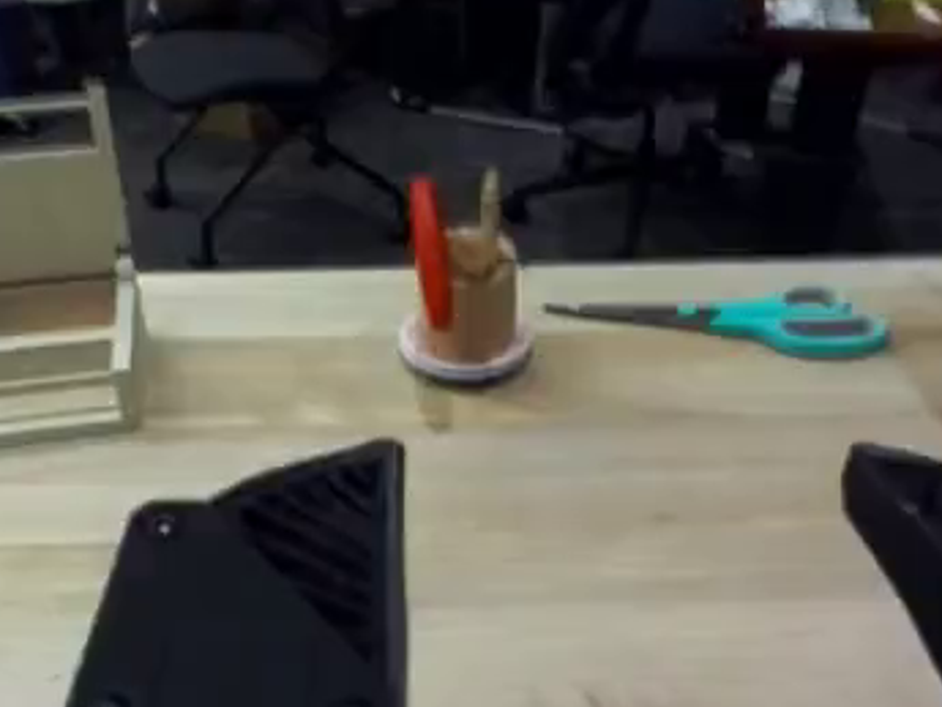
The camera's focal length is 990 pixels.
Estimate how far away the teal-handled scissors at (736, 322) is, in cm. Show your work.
Physical span ≈ 16.8 cm
Edge pixels: (607, 322), (883, 322)
Apparent span = 883 − 607 = 276 px
Distance = focal length × physical span / apparent span = 990 × 16.8 / 276 = 60.3 cm
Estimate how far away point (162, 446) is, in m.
0.545
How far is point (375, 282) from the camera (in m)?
0.688
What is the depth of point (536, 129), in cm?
326.2
